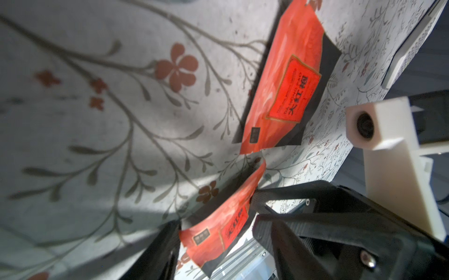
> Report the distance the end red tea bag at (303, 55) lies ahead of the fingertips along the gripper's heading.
1.8 inches.
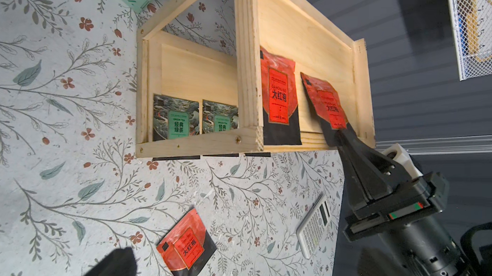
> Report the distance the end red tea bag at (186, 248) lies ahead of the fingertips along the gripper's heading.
7.5 inches.
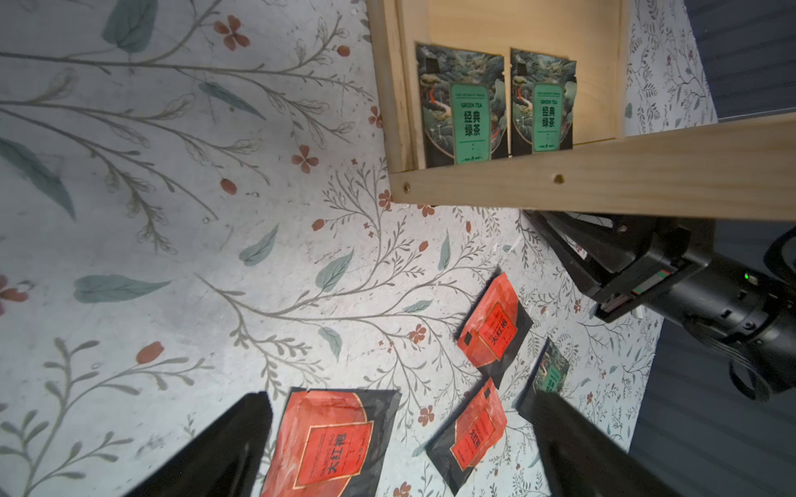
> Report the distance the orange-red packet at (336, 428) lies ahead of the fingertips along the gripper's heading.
2.2 inches.
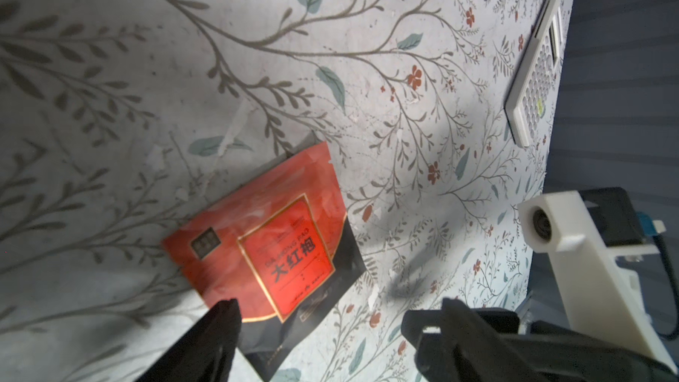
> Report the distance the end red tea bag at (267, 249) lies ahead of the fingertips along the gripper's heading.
1.1 inches.
